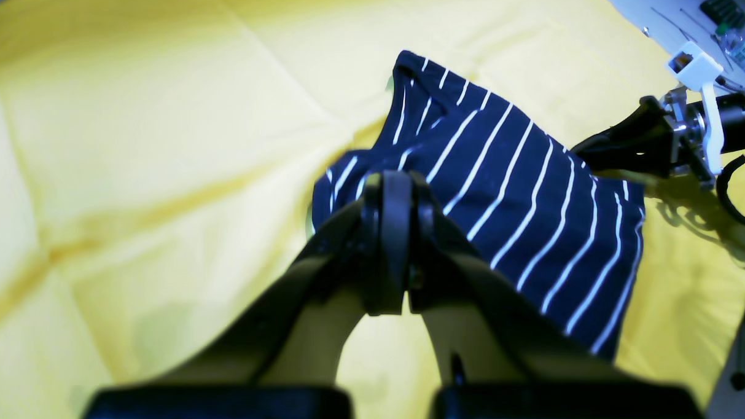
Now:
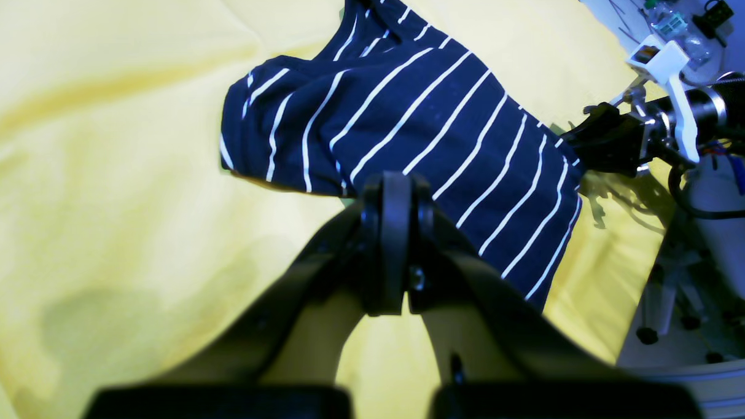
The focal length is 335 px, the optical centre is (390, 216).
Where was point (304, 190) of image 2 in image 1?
hidden
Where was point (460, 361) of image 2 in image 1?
on the gripper
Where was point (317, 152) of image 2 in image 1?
hidden
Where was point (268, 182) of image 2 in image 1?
hidden
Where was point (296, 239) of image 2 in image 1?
hidden
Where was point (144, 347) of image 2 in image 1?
hidden
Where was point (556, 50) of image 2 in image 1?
[615, 94]
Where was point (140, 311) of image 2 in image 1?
hidden
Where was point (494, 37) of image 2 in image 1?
[548, 90]
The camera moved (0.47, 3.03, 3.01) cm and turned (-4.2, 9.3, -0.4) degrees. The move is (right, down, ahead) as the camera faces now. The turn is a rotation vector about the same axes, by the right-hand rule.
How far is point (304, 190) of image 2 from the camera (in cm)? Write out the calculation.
Match in image 1: hidden, so can't triangulate
Depth ≈ 23.6 cm
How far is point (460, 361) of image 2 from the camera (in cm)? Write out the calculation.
Match in image 1: it moves with the camera, so can't triangulate
Depth ≈ 7.5 cm
